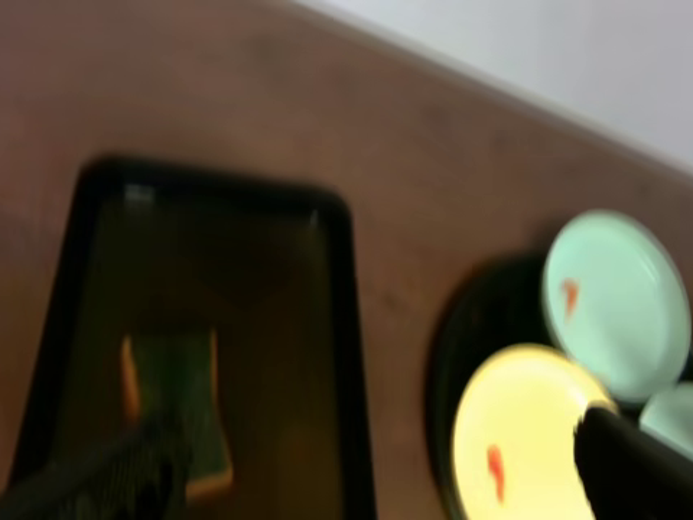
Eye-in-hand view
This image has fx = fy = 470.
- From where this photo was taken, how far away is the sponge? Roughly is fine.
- 29 cm.
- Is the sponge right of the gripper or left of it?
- Left.
